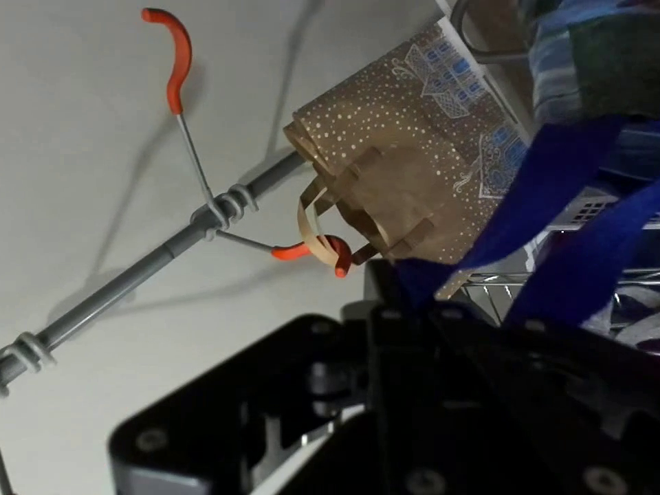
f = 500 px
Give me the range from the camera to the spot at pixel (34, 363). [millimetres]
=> 611 millimetres
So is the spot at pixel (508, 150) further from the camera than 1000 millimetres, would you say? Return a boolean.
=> false
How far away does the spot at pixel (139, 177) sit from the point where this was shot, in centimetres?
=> 87.9 centimetres
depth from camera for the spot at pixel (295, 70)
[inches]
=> 43.9 inches
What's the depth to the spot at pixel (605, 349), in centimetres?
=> 11.4 centimetres
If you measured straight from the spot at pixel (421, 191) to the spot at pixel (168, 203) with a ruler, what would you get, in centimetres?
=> 48.0 centimetres
